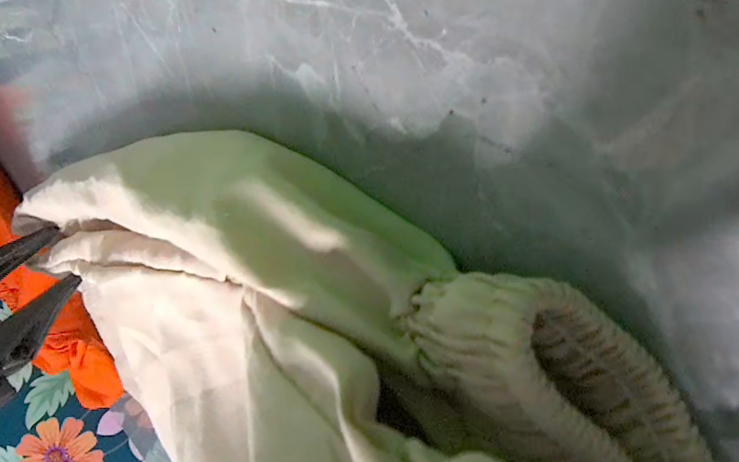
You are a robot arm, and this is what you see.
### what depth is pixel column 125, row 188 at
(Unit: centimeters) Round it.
22 cm

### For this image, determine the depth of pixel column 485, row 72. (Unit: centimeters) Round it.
12 cm

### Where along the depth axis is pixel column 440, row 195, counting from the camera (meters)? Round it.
0.14 m

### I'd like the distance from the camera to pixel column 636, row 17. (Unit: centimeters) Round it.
9 cm

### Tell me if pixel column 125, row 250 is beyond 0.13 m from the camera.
yes

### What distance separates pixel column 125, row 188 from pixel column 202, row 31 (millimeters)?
58 mm

